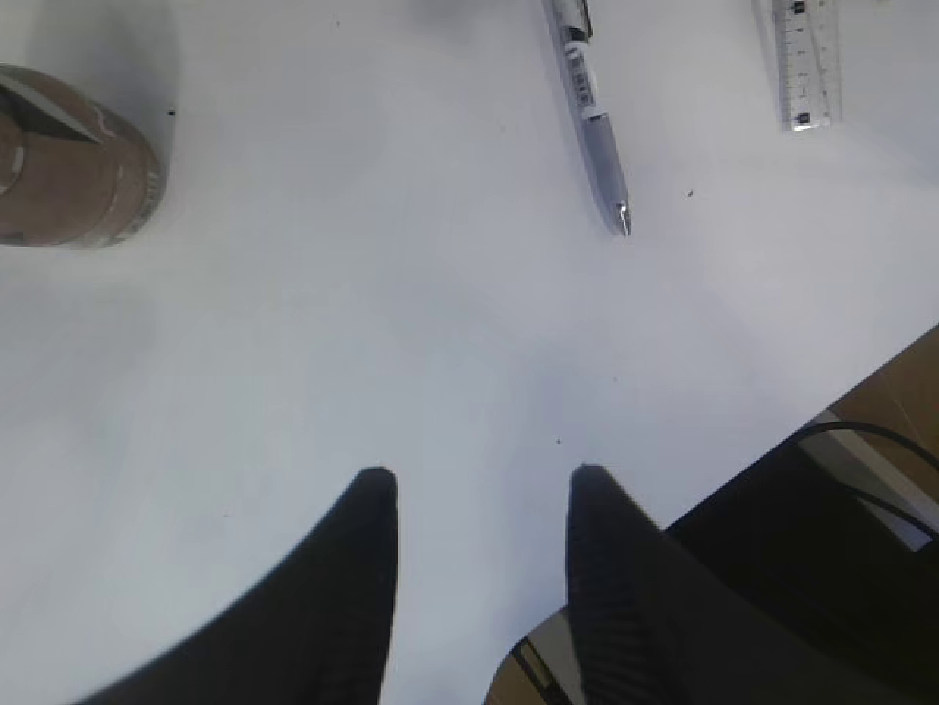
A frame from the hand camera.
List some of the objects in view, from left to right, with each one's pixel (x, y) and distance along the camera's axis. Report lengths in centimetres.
1. brown bottle: [74, 172], 22.8 cm
2. gray pen: [609, 141], 32.8 cm
3. clear plastic ruler: [807, 43], 34.5 cm

